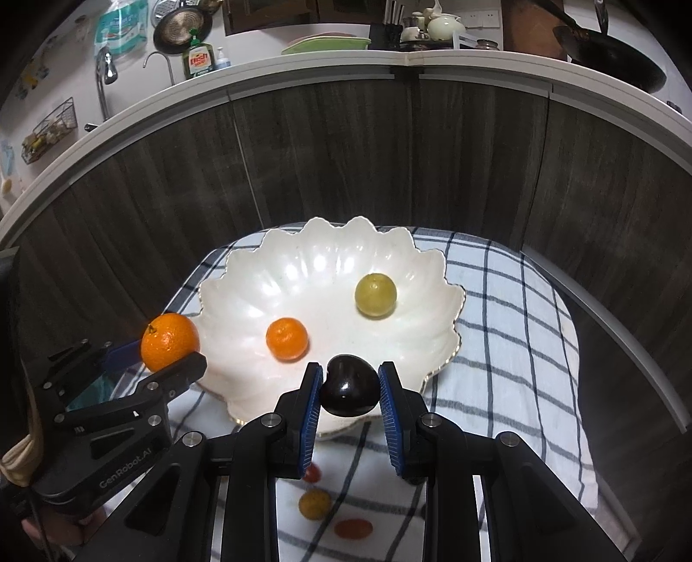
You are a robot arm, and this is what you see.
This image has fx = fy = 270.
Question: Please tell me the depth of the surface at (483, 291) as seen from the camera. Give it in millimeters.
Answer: 319 millimetres.

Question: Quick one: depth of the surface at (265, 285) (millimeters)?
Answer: 338 millimetres.

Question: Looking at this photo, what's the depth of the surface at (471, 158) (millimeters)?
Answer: 484 millimetres.

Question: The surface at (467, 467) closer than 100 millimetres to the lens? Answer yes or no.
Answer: Yes.

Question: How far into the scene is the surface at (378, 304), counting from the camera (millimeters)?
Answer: 283 millimetres.

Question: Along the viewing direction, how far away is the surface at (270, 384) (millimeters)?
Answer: 250 millimetres.

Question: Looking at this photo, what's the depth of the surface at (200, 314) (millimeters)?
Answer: 256 millimetres.

